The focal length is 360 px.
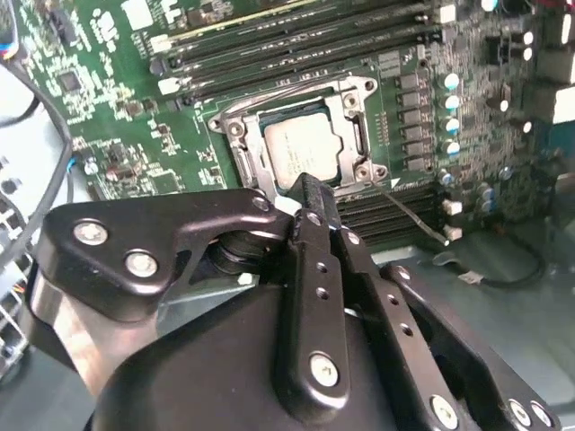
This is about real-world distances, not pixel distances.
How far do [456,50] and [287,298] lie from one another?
7.60 inches

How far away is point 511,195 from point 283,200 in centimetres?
19.5

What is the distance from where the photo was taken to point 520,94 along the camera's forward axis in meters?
0.215

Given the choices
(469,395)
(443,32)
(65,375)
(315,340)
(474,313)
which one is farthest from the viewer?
(65,375)

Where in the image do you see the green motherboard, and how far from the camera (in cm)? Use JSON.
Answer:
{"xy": [118, 135], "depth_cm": 22.3}

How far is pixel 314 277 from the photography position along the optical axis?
0.086 meters

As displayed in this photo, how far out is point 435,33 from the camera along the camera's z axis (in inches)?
7.37

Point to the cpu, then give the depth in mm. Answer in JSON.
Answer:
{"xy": [301, 148], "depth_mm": 221}

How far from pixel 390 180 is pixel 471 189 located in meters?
0.059

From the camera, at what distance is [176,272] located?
94 millimetres

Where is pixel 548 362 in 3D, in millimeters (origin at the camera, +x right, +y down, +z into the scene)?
(127, 72, 171)

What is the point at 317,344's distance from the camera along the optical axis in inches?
2.63

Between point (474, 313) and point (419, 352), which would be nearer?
point (419, 352)

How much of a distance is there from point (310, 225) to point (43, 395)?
22.6 cm

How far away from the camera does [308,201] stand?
14.1cm

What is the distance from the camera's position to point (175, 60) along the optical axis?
19.3 centimetres

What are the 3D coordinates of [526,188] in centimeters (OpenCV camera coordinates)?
(16.8, -1.8, 24.6)

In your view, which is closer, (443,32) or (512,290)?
(443,32)

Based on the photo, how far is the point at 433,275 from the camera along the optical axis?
0.788 feet
